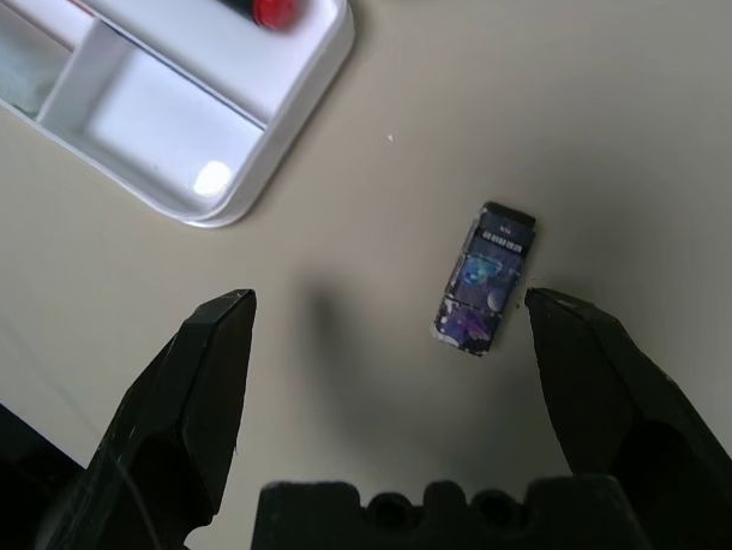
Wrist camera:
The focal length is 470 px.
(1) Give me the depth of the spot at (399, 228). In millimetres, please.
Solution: 148 millimetres
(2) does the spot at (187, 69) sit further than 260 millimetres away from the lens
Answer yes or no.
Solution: no
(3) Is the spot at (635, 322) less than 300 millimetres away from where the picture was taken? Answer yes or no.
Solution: yes
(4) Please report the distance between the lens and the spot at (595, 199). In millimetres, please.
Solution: 143 millimetres
